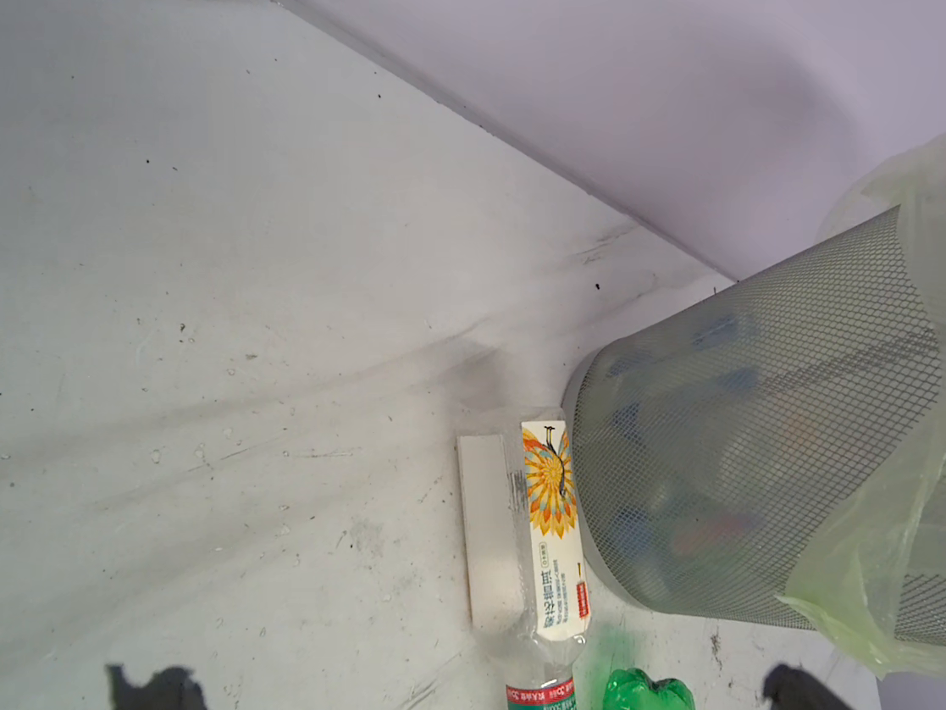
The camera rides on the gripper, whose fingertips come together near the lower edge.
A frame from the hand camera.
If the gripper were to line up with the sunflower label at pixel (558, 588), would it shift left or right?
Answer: Right
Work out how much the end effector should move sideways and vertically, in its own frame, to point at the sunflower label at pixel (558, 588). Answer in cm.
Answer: Right by 3.7 cm, down by 15.6 cm
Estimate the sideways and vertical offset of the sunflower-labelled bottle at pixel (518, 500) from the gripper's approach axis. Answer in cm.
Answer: Right by 1.5 cm, down by 12.0 cm
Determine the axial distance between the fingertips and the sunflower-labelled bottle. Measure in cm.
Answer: About 20.2 cm
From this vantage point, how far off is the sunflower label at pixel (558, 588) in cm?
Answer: About 32.1 cm
